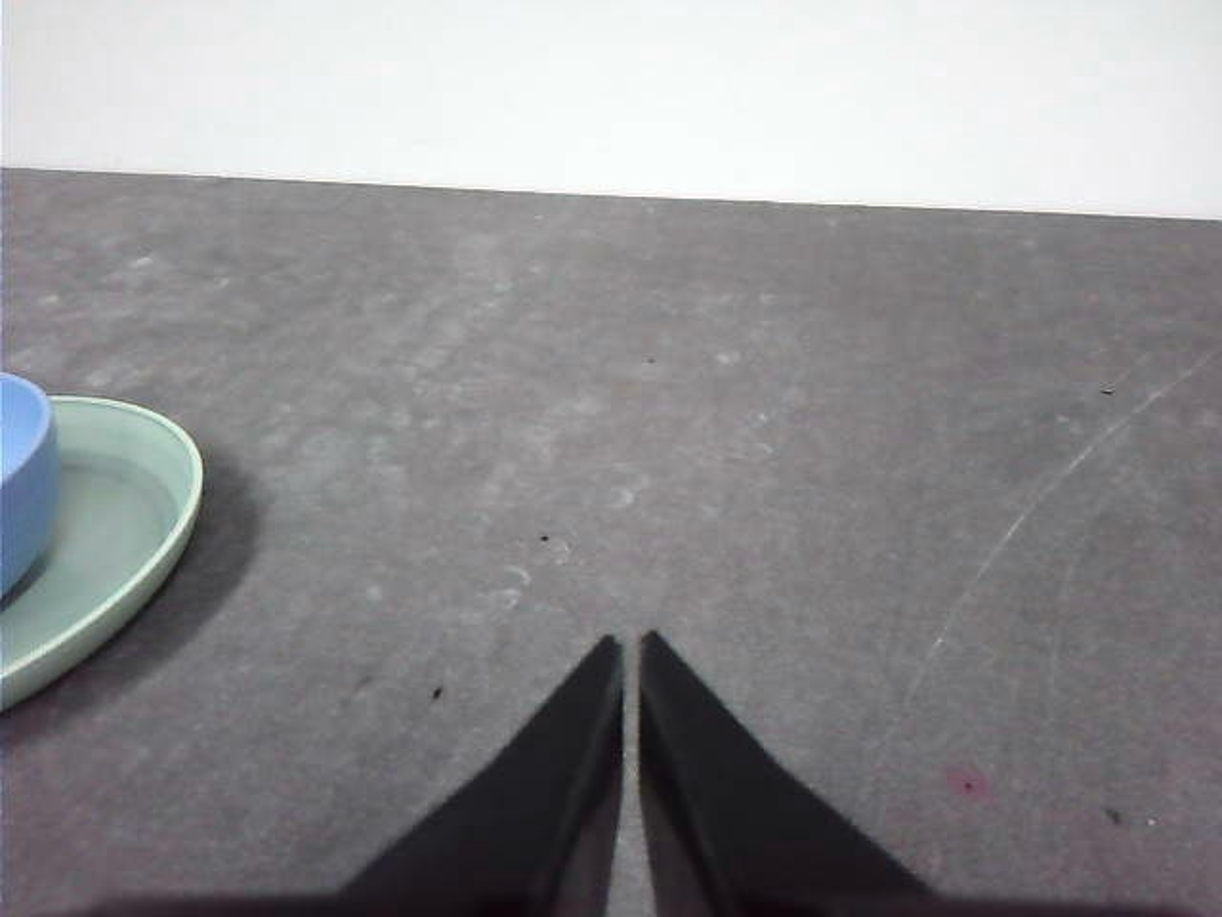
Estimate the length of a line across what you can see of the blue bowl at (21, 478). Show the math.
Real size ≈ 6.9 cm
Opposite edges: (29, 381), (29, 570)
Size in pixels = 570 − 381 = 189 px
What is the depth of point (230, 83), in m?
0.70
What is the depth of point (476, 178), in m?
0.71
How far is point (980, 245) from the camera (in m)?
0.60
